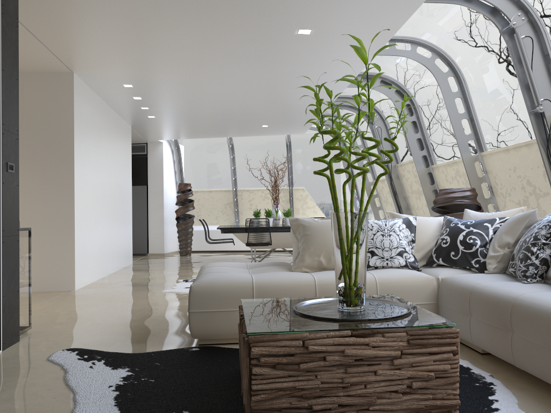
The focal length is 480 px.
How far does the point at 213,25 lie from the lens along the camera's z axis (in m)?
4.88

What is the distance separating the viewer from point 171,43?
538 cm

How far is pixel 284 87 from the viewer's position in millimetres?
7256

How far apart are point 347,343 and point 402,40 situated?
17.1ft

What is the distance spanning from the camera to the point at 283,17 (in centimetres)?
472

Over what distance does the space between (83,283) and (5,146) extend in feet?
11.7

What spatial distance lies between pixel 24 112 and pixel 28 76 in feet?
1.56

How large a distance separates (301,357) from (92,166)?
6013 millimetres

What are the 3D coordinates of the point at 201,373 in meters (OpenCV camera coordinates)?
(-0.43, 0.98, 2.80)

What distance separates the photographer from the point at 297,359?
2.07 metres

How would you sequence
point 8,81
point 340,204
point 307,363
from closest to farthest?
point 307,363 < point 8,81 < point 340,204

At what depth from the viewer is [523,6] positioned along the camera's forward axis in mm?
4708

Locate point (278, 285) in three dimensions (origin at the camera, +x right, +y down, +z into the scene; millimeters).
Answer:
(21, 576, 3464)

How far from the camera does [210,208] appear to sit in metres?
13.4

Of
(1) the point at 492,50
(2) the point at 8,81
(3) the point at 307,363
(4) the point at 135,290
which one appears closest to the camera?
(3) the point at 307,363

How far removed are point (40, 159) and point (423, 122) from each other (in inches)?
227

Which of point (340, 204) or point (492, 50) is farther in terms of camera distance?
point (340, 204)

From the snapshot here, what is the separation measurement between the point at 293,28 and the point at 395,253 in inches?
104

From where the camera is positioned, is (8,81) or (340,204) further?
(340,204)

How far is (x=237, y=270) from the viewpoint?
401 cm

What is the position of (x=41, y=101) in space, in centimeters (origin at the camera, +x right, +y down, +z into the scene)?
(-310, -139, 632)

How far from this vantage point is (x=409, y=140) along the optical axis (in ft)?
25.8

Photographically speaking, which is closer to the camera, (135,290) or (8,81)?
(8,81)
